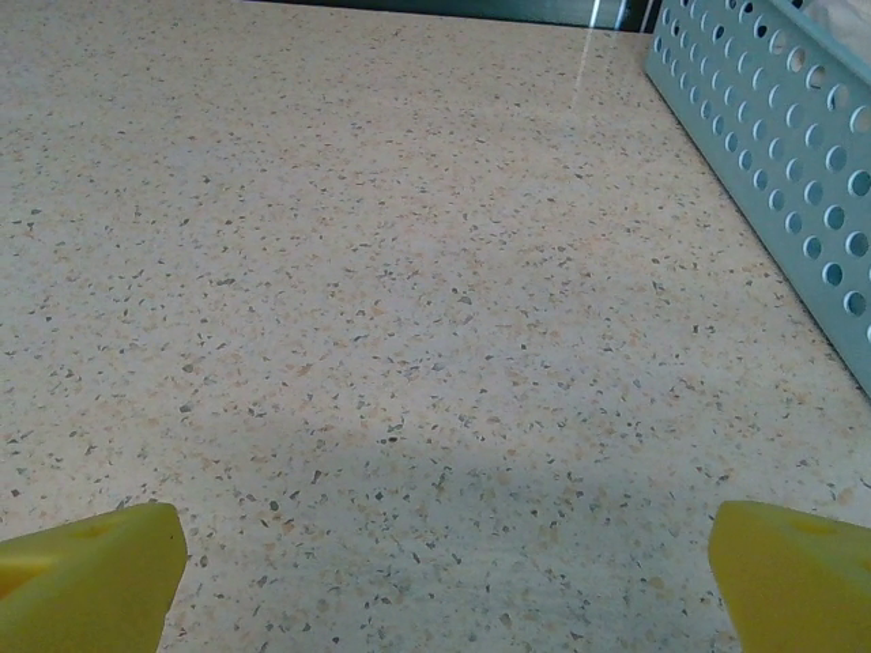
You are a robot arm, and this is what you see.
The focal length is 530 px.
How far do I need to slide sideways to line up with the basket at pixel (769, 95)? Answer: Right 14.3 centimetres.
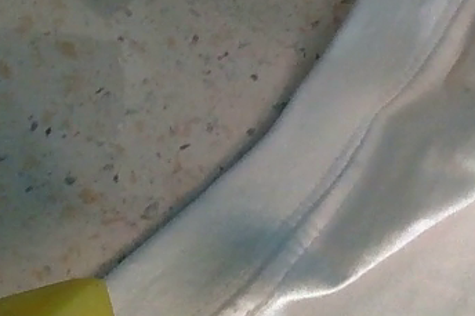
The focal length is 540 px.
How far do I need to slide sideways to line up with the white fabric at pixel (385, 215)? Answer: Right 1.6 centimetres.
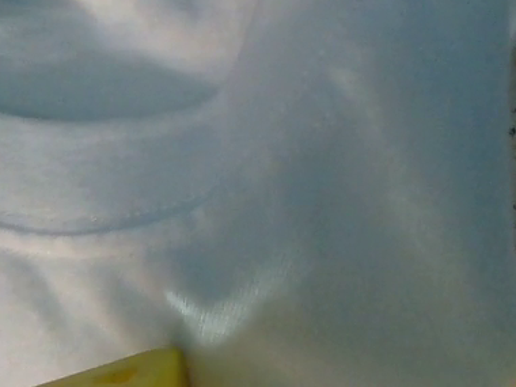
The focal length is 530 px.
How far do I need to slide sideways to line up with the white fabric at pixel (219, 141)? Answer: Left 2.3 centimetres.
